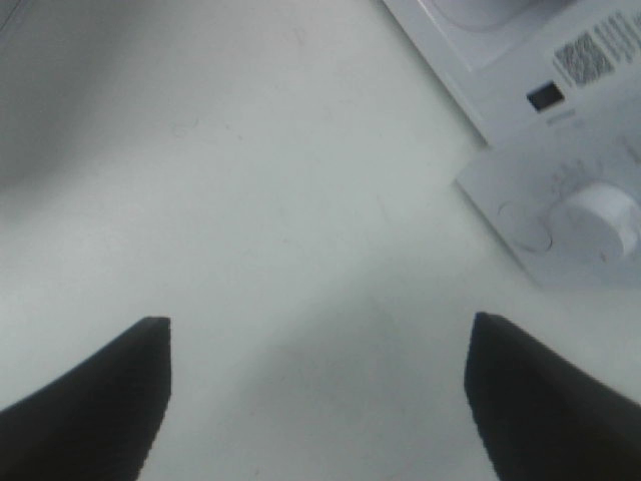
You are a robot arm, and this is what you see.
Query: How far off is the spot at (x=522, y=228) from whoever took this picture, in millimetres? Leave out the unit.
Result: 311
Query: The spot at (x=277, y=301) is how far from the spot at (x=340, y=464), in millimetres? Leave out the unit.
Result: 103
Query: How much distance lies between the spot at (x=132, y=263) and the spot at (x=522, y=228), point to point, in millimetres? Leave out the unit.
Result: 236
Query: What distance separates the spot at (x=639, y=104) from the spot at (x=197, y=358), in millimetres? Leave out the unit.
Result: 250
